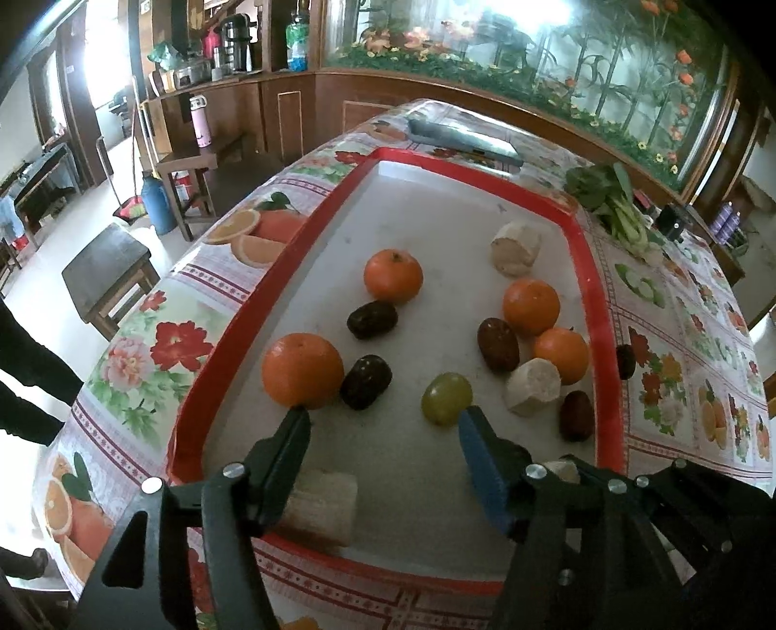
| sensor-to-red-rimmed white tray distance | 0.111 meters |
| the dark wrinkled fruit at (x=367, y=379) end-to-end length | 0.026 meters |
| the dark wrinkled fruit at (x=367, y=379) measured width | 0.017 meters |
